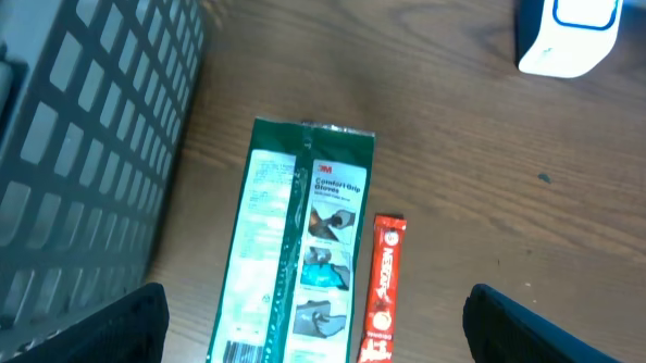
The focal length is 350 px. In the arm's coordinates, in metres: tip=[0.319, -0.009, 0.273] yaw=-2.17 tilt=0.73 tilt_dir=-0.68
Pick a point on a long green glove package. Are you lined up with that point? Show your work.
Long green glove package: at (283, 324)
Going straight down, the gripper lands at: (291, 284)
Error right in the picture ≈ -0.006 m
Error up in the picture ≈ -0.037 m
Picture right, in the arm's axes = (cos(yaw), sin(yaw)) = (cos(-2.17), sin(-2.17)) = (-0.564, -0.826)
Picture up, in the arm's axes = (-sin(yaw), cos(yaw)) = (0.826, -0.564)
Move = error right × picture right + error up × picture up = -0.006 × (-0.564, -0.826) + (-0.037) × (0.826, -0.564) = (-0.027, 0.026) m
New position = tip + move = (0.319, -0.009) + (-0.027, 0.026) = (0.292, 0.017) m
Length of the move = √((-0.027)² + 0.026²) = 0.037 m
Lined up (within 0.02 m)? 0.037 ≥ 0.02, so no
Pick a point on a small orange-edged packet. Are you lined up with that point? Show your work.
Small orange-edged packet: at (389, 258)
Going straight down, the gripper lands at: (291, 284)
Error right in the picture ≈ 0.102 m
Error up in the picture ≈ 0.027 m
Picture right, in the arm's axes = (cos(yaw), sin(yaw)) = (cos(-2.17), sin(-2.17)) = (-0.564, -0.826)
Picture up, in the arm's axes = (-sin(yaw), cos(yaw)) = (0.826, -0.564)
Move = error right × picture right + error up × picture up = 0.102 × (-0.564, -0.826) + 0.027 × (0.826, -0.564) = (-0.035, -0.099) m
New position = tip + move = (0.319, -0.009) + (-0.035, -0.099) = (0.284, -0.108) m
Length of the move = √((-0.035)² + (-0.099)²) = 0.105 m
Lined up (within 0.02 m)? 0.105 ≥ 0.02, so no
